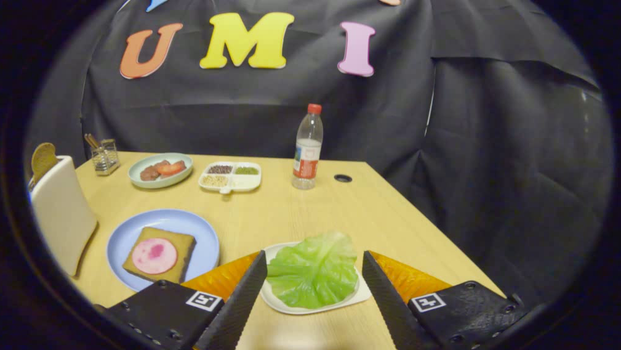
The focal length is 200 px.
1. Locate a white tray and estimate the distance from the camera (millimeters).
column 362, row 294, 208mm
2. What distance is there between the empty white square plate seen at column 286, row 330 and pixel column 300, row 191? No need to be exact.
This image doesn't seem to have an empty white square plate in it.
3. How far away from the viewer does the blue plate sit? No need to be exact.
The camera is 279mm from the blue plate.
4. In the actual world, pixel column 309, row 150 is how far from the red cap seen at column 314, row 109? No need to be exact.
Around 109mm, point to point.
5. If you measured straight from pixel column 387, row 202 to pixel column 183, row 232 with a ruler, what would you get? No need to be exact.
Somewhere around 467mm.
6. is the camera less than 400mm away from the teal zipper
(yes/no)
There isn't a teal zipper in this view.
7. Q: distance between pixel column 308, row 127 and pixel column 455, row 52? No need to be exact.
834mm or so.
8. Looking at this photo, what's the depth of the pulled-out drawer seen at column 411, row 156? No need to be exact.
I can't see the pulled-out drawer here.
